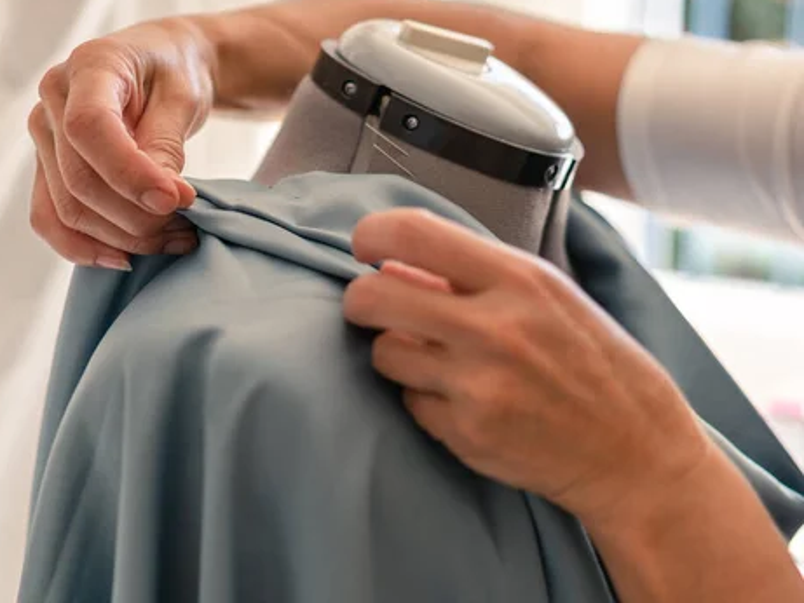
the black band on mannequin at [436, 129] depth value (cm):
70
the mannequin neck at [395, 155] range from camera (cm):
71
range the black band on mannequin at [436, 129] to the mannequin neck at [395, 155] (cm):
2
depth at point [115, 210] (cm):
68
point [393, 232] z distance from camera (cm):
60
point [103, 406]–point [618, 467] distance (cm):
19
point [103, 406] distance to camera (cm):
63
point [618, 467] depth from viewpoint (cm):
61
